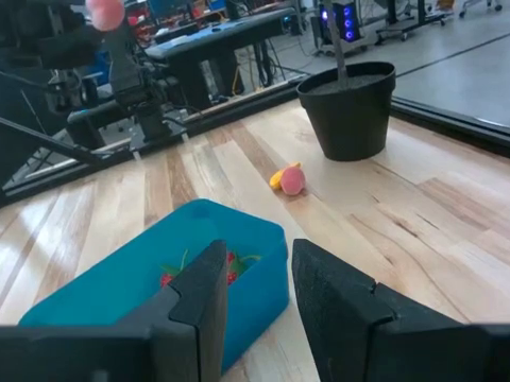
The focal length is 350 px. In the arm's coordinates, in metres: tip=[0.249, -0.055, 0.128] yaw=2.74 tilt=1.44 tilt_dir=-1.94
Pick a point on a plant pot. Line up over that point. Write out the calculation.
Plant pot: pixel (347, 111)
Spot straight below the gripper: below the picture
Error right in the picture: about 0.117 m
Error up in the picture: about 0.318 m
Picture right, in the arm's axes = (cos(yaw), sin(yaw)) = (cos(2.74), sin(2.74)) = (-0.920, 0.391)
Picture up, in the arm's axes = (-sin(yaw), cos(yaw)) = (-0.391, -0.920)
Move = error right * picture right + error up * picture up = 0.117 * (-0.920, 0.391) + 0.318 * (-0.391, -0.920) = (-0.232, -0.247) m
Goal = tip + move = (0.249, -0.055) + (-0.232, -0.247) = (0.017, -0.302) m
Length of the move = sqrt((-0.232)^2 + (-0.247)^2) = 0.339 m
Lined up before the move (within 0.02 m)? 0.339 >= 0.02, so no
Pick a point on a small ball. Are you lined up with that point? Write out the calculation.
Small ball: pixel (293, 179)
Spot straight below the gripper: below the picture
Error right in the picture: about 0.038 m
Error up in the picture: about 0.288 m
Picture right, in the arm's axes = (cos(yaw), sin(yaw)) = (cos(2.74), sin(2.74)) = (-0.920, 0.391)
Picture up, in the arm's axes = (-sin(yaw), cos(yaw)) = (-0.391, -0.920)
Move = error right * picture right + error up * picture up = 0.038 * (-0.920, 0.391) + 0.288 * (-0.391, -0.920) = (-0.148, -0.250) m
Goal = tip + move = (0.249, -0.055) + (-0.148, -0.250) = (0.101, -0.305) m
Length of the move = sqrt((-0.148)^2 + (-0.250)^2) = 0.291 m
Lined up (within 0.02 m)? 0.291 >= 0.02, so no
